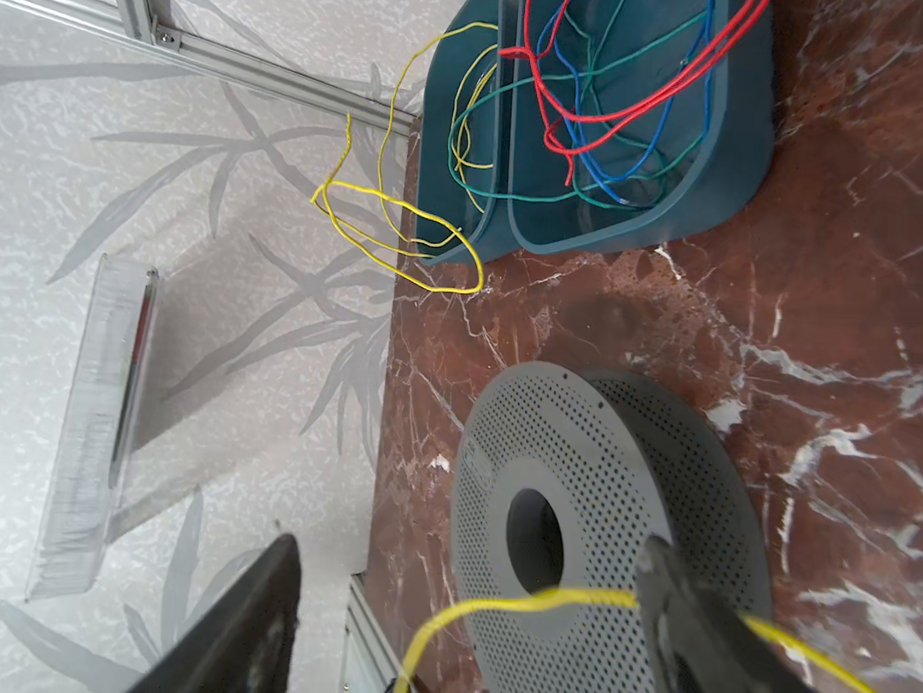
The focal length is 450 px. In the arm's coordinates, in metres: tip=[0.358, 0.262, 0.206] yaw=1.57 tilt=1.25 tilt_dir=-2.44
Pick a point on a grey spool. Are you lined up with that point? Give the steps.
Grey spool: at (591, 462)
Spot straight below the gripper: (885, 510)
Offset right in the picture ≈ -0.092 m
Offset up in the picture ≈ 0.019 m
Picture right, in the arm's axes = (cos(yaw), sin(yaw)) = (cos(1.57), sin(1.57)) = (0.001, 1.000)
Picture up, in the arm's axes = (-sin(yaw), cos(yaw)) = (-1.000, 0.001)
Move = offset right × picture right + offset up × picture up = -0.092 × (0.001, 1.000) + 0.019 × (-1.000, 0.001) = (-0.019, -0.092) m
New position = tip + move = (0.358, 0.262) + (-0.019, -0.092) = (0.339, 0.170) m
Length of the move = √((-0.019)² + (-0.092)²) = 0.094 m
Lined up (within 0.02 m)? 0.094 ≥ 0.02, so no
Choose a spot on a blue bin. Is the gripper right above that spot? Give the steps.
Blue bin: at (710, 186)
Spot straight below the gripper: (885, 510)
Offset right in the picture ≈ -0.011 m
Offset up in the picture ≈ 0.132 m
Picture right, in the arm's axes = (cos(yaw), sin(yaw)) = (cos(1.57), sin(1.57)) = (0.001, 1.000)
Picture up, in the arm's axes = (-sin(yaw), cos(yaw)) = (-1.000, 0.001)
Move = offset right × picture right + offset up × picture up = -0.011 × (0.001, 1.000) + 0.132 × (-1.000, 0.001) = (-0.132, -0.011) m
New position = tip + move = (0.358, 0.262) + (-0.132, -0.011) = (0.226, 0.251) m
Length of the move = √((-0.132)² + (-0.011)²) = 0.132 m
Lined up (within 0.02 m)? 0.132 ≥ 0.02, so no
